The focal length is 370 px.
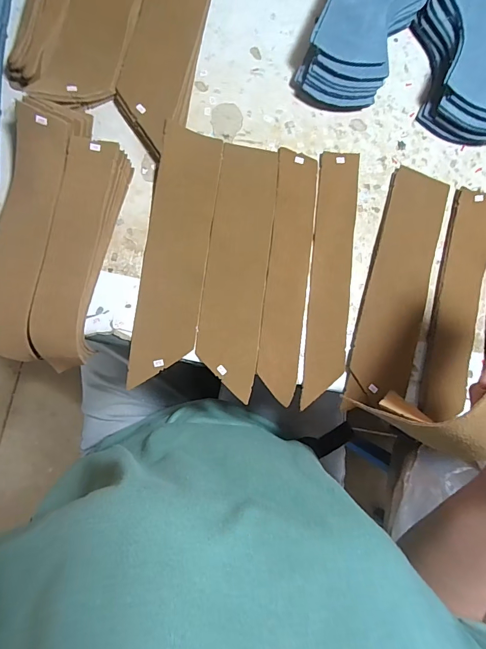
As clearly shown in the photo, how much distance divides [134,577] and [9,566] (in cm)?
6.4

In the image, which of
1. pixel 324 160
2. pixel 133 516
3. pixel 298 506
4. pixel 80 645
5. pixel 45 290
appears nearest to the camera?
pixel 80 645

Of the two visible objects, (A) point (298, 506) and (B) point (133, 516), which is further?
(A) point (298, 506)

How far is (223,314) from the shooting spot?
12.85 inches

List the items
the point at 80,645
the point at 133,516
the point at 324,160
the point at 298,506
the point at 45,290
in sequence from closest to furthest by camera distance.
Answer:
the point at 80,645
the point at 133,516
the point at 298,506
the point at 45,290
the point at 324,160

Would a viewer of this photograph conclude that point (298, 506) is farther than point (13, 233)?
No

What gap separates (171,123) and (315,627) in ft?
1.198

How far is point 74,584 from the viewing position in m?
0.157

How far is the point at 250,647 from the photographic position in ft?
0.490

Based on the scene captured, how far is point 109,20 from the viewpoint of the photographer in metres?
0.324

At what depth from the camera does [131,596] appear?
151 mm

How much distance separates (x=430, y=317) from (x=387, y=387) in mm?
82

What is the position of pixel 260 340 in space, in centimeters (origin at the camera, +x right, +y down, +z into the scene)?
(1.5, 1.4, 32.7)

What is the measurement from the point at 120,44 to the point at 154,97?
0.054 meters

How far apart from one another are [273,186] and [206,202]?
0.214 feet

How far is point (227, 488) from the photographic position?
23.9 cm

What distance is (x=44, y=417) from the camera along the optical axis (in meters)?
1.121

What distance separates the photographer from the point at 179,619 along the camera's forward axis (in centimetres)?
14.8

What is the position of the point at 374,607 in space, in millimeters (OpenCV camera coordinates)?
(62, 134, 173)

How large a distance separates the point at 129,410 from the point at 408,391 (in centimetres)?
34.2

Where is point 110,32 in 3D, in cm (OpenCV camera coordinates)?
(-11.7, -25.8, 32.4)

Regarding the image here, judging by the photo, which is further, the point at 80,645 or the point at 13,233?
the point at 13,233

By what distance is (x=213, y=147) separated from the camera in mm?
340
